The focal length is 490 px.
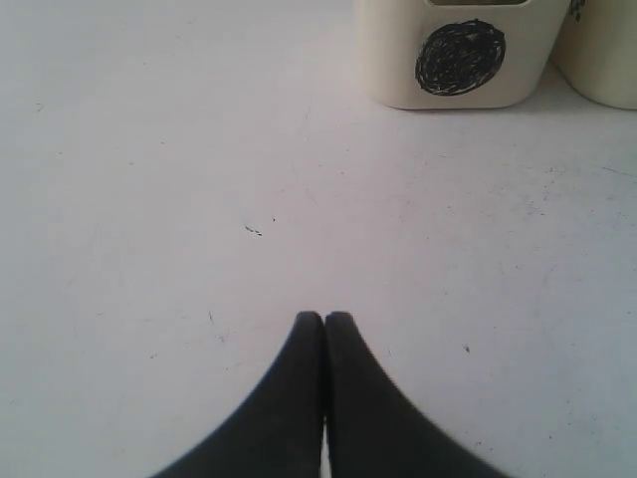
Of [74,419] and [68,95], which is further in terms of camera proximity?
[68,95]

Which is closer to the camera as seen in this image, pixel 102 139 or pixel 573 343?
pixel 573 343

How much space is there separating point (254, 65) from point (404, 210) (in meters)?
0.254

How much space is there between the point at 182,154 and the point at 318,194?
0.386 feet

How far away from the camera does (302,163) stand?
0.374 metres

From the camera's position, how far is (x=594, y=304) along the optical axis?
274mm

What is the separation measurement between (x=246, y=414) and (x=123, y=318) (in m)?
0.222

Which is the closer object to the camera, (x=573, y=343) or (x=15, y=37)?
(x=573, y=343)

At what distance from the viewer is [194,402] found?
0.780 ft

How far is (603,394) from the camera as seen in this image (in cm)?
23.7

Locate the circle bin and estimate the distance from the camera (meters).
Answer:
(457, 56), 0.384 meters

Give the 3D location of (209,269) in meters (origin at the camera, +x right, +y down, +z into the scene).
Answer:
(-0.065, 0.032, 0.298)

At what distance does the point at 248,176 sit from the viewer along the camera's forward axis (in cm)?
36.4

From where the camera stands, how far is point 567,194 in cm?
34.4

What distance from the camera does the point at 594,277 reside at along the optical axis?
28.8 cm

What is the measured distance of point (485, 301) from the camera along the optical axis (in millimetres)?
277

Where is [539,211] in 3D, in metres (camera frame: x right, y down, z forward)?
(0.150, -0.003, 0.332)
